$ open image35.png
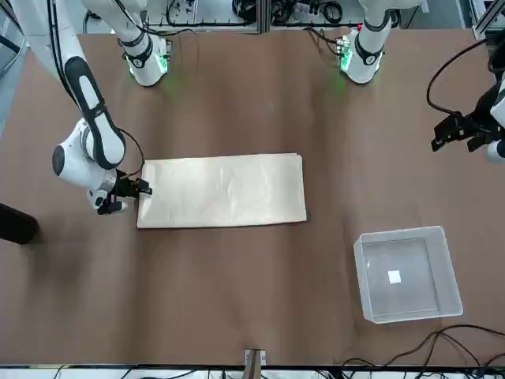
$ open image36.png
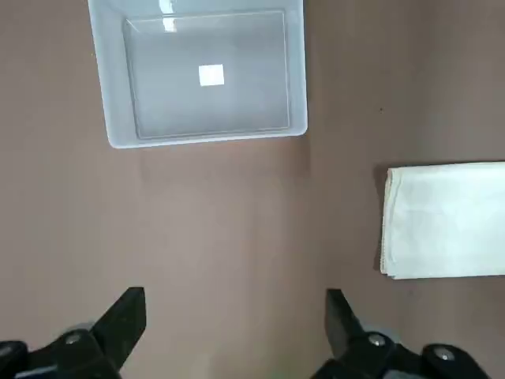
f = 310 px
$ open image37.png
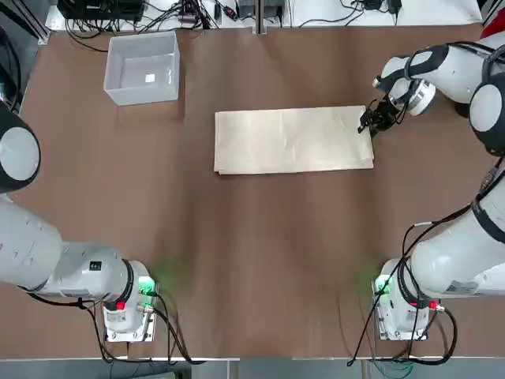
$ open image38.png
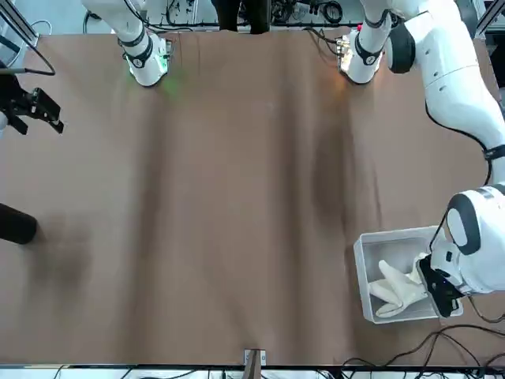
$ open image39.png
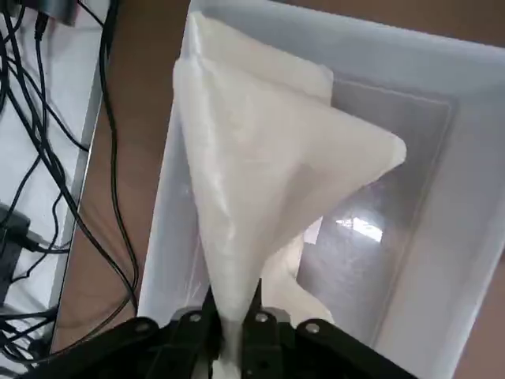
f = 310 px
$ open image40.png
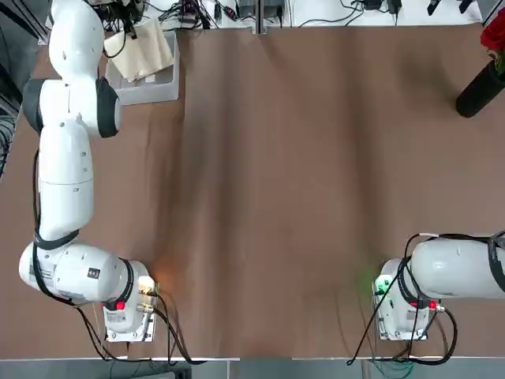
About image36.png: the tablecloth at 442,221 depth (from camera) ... 24.6 inches
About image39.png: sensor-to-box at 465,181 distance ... 9.9 inches
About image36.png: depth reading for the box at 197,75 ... 22.5 inches
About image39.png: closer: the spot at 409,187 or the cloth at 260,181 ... The cloth at 260,181
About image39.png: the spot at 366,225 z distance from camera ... 12.3 inches
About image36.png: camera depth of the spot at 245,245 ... 24.8 inches
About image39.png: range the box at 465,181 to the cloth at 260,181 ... 8.3 inches
